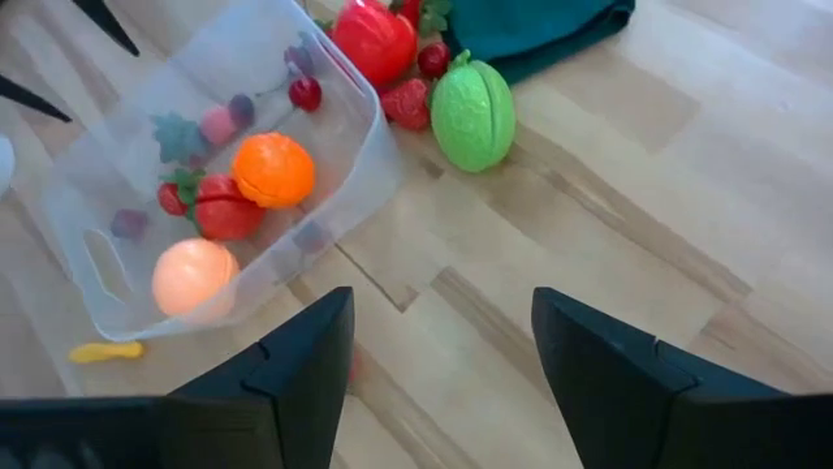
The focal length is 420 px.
To keep the orange ball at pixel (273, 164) in view, which half of the photo should you cover, the left or right? -> right
Would swinging the camera left bring the orange ball closer to the middle of the image? -> yes
